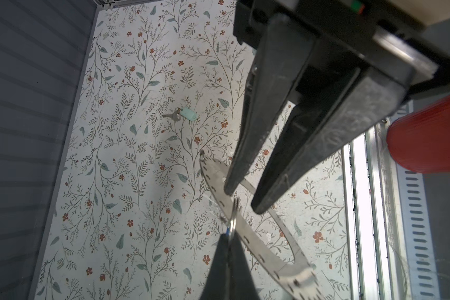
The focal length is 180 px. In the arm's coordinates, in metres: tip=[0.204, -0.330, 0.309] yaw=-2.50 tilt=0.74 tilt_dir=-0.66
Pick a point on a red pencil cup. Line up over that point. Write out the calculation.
Red pencil cup: pixel (435, 138)
Spot straight below the gripper: (259, 203)
Error right in the image ~ 0.260 m
Error up in the image ~ 0.090 m
Image right, in the arm's axes = (cos(yaw), sin(yaw)) = (cos(-2.50), sin(-2.50)) = (-0.801, -0.598)
Image up, in the arm's axes = (-sin(yaw), cos(yaw)) = (0.598, -0.801)
Move = error right * image right + error up * image up = 0.260 * (-0.801, -0.598) + 0.090 * (0.598, -0.801) = (-0.154, -0.228) m
Target = tip + move = (0.204, -0.330) + (-0.154, -0.228) = (0.050, -0.558) m
Distance to move = sqrt((-0.154)**2 + (-0.228)**2) = 0.275 m
Lined up before moving (within 0.02 m)? 0.275 >= 0.02, so no
